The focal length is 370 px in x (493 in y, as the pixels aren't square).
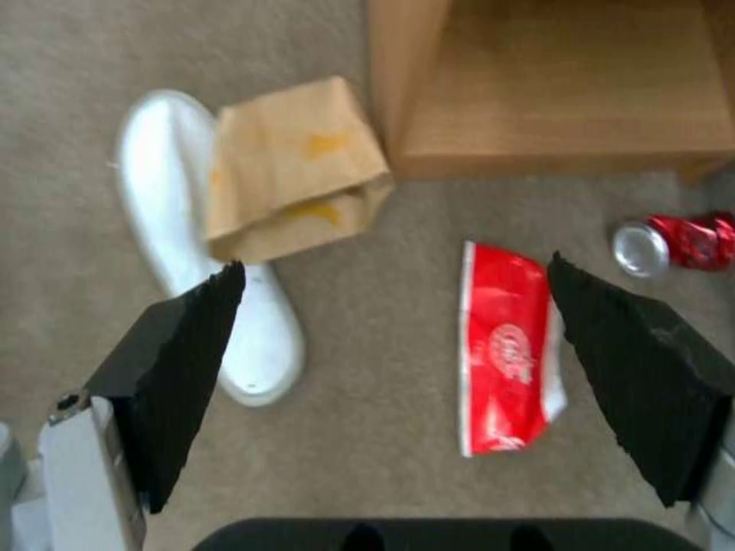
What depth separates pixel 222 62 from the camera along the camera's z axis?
1.415 ft

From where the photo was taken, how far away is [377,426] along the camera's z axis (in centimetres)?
38.6

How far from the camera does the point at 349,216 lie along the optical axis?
0.396 m

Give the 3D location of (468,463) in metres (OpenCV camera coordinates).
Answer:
(0.104, 0.148, 0.391)

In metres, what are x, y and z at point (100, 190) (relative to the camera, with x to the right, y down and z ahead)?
(-0.279, -0.067, 0.387)

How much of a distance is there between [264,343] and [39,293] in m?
0.222

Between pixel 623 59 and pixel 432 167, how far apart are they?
0.738 ft

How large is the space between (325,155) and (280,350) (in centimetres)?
14.9

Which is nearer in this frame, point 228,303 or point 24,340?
point 228,303

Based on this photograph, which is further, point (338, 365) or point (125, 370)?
point (338, 365)

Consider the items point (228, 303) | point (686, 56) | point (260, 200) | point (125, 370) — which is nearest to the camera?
point (125, 370)

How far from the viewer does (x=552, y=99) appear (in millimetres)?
387

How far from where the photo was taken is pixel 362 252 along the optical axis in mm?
411

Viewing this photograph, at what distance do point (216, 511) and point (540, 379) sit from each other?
0.332m

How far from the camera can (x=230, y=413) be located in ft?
1.208

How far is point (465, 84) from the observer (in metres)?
0.378

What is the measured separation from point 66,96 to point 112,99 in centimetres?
4.4

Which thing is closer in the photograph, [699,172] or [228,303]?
[228,303]

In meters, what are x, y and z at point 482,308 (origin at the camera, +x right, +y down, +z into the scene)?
(0.120, 0.026, 0.392)

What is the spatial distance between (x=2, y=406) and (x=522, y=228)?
541 millimetres

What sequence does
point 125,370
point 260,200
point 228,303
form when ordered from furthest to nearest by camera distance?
1. point 260,200
2. point 228,303
3. point 125,370

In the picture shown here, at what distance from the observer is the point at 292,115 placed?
1.120ft

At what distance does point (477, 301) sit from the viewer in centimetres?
39.3
